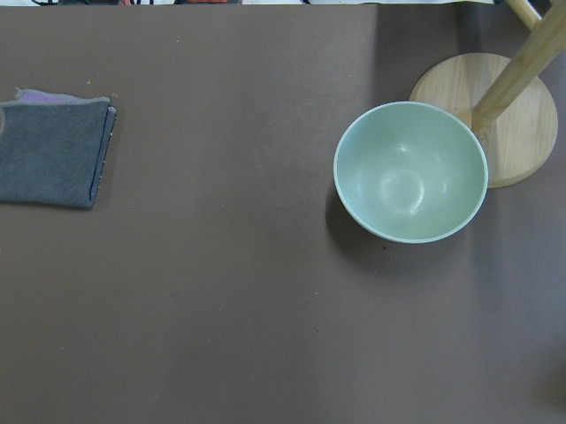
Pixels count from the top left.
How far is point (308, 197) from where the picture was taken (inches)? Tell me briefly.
The depth of point (308, 197) is 16.6 inches.
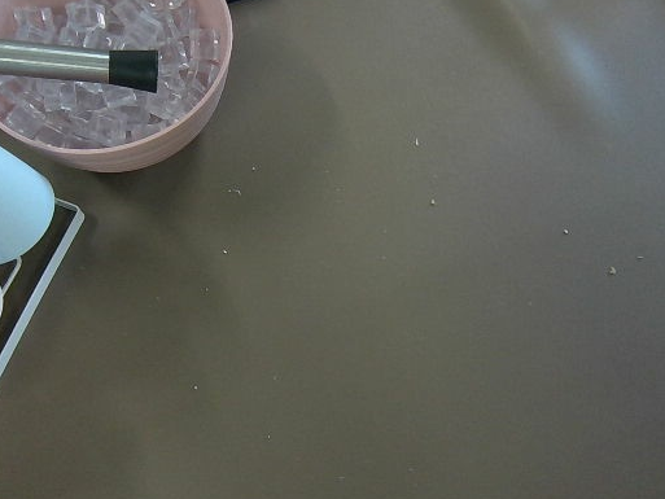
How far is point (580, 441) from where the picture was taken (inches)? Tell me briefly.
The depth of point (580, 441) is 18.0 inches.
